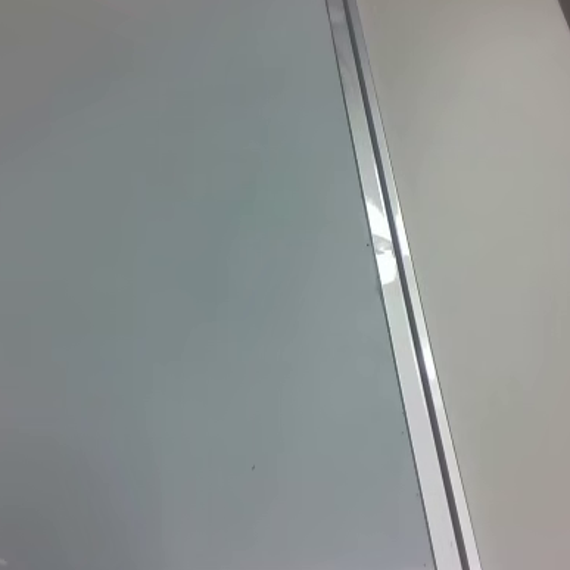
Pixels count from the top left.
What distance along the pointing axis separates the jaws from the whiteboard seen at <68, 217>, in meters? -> 0.354 m.
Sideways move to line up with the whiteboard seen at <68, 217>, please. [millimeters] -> Left: 86 mm.
